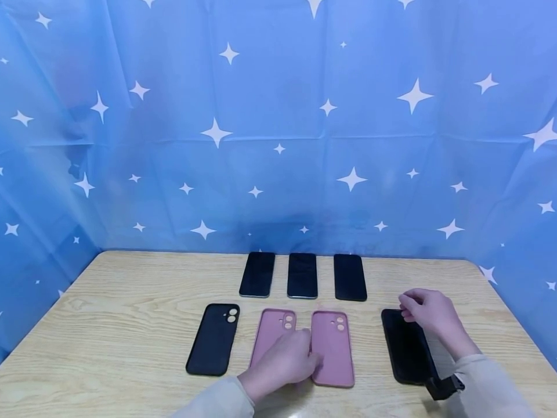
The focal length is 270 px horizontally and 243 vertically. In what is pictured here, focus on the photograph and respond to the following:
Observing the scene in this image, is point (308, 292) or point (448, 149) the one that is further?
point (308, 292)

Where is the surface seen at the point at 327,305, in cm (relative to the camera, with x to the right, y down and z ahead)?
(10.6, 23.1, 58.8)

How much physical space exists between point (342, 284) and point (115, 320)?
1.611ft

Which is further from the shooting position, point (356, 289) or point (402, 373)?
point (356, 289)

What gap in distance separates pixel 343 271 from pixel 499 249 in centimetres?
36.0

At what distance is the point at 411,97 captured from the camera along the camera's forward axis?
49.3 cm

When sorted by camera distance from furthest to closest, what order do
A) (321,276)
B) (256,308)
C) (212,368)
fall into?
(321,276), (256,308), (212,368)

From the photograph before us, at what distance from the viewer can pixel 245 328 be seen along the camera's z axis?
1.819ft

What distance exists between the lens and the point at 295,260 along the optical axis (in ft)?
2.315

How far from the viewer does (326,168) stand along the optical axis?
0.588m

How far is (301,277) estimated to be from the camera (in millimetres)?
656

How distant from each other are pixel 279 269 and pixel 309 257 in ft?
0.285

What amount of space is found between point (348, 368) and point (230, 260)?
0.376m

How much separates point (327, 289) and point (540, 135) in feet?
1.693

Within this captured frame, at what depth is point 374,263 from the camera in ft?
2.274

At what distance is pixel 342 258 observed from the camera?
0.709m

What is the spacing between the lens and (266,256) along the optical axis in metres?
0.719

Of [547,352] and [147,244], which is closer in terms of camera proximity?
[547,352]

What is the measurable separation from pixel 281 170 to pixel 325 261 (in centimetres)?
29.0

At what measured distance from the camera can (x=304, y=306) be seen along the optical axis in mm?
586

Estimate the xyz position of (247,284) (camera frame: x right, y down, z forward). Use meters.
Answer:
(-0.072, 0.196, 0.640)

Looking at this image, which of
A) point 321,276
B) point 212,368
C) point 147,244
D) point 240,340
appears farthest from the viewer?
point 147,244

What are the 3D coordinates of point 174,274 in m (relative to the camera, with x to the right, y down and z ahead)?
(-0.255, 0.177, 0.677)
